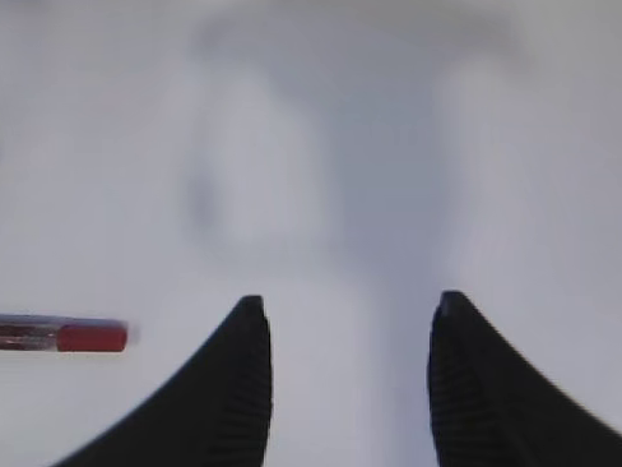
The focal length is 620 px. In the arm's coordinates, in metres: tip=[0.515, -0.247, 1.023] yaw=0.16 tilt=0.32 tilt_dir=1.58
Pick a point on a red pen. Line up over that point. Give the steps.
Red pen: pixel (32, 336)
Where the gripper would land: (319, 182)
Gap right in the picture ≈ -0.151 m
Gap up in the picture ≈ -0.078 m
Picture right, in the arm's axes = (cos(yaw), sin(yaw)) = (cos(0.16), sin(0.16)) = (0.987, 0.159)
Picture up, in the arm's axes = (-sin(yaw), cos(yaw)) = (-0.159, 0.987)
Move = gap right · picture right + gap up · picture up = -0.151 · (0.987, 0.159) + (-0.078) · (-0.159, 0.987) = (-0.137, -0.101) m
Goal = tip + move = (0.515, -0.247) + (-0.137, -0.101) = (0.378, -0.348) m
Length of the move = √((-0.137)² + (-0.101)²) = 0.170 m
Lined up before the move (within 0.02 m)? 0.170 ≥ 0.02, so no
